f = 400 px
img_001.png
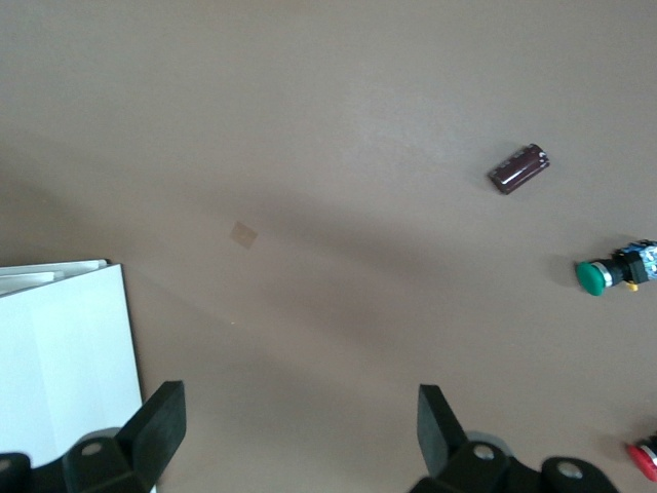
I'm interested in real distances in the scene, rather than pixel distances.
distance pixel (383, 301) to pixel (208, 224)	9 inches
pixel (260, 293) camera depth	20 inches
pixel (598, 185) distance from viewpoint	17 inches
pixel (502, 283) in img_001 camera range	18 inches
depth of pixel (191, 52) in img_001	18 inches
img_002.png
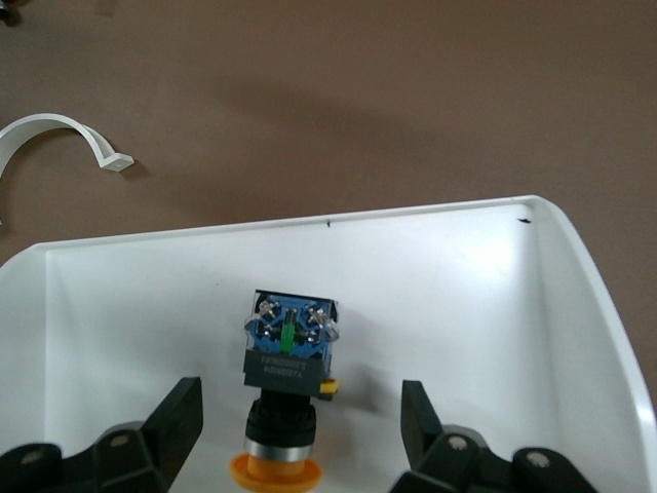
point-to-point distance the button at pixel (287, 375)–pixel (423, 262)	3 inches
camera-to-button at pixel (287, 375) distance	6 inches
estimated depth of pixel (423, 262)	7 inches
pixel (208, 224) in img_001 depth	19 inches
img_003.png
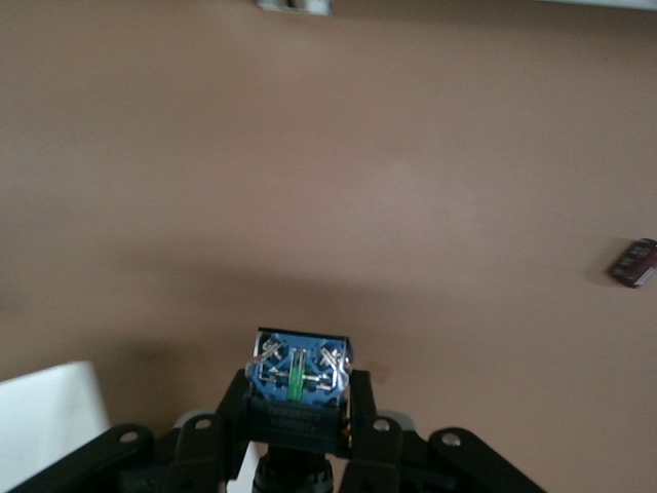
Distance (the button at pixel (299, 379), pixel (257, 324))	14 inches
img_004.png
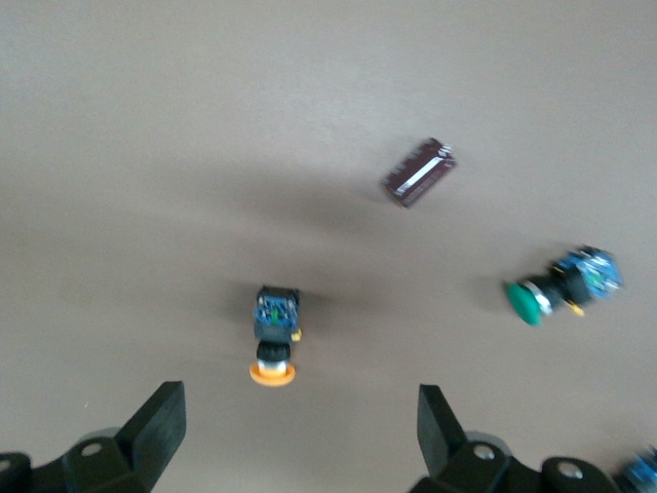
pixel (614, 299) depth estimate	13 inches
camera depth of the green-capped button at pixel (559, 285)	13 inches
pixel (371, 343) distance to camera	14 inches
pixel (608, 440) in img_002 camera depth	6 inches
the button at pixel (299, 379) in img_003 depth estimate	6 inches
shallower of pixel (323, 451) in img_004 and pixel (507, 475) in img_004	Pixel (507, 475) in img_004
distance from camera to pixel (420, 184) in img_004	12 inches
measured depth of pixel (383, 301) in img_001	19 inches
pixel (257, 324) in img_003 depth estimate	19 inches
